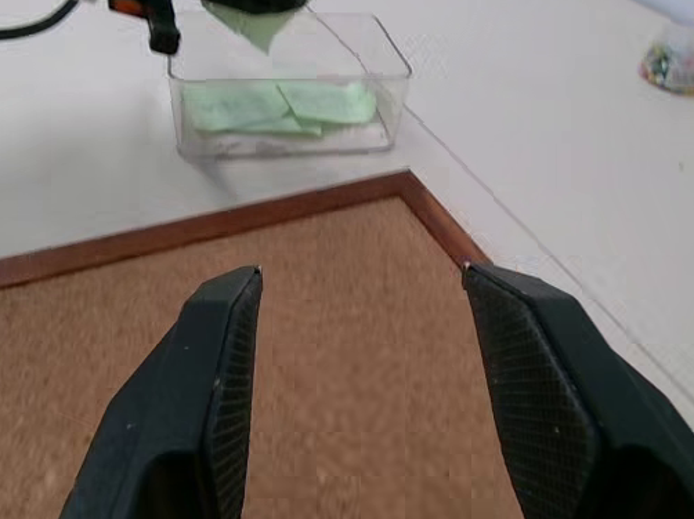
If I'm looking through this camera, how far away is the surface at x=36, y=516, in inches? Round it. Close to 7in.
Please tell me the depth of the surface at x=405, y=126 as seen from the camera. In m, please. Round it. About 0.38m from the camera.
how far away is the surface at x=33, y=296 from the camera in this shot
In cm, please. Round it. That's 24cm.
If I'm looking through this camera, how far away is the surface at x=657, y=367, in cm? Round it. Close to 26cm.
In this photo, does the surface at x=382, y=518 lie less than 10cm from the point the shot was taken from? nope
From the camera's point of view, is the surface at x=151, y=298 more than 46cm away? nope
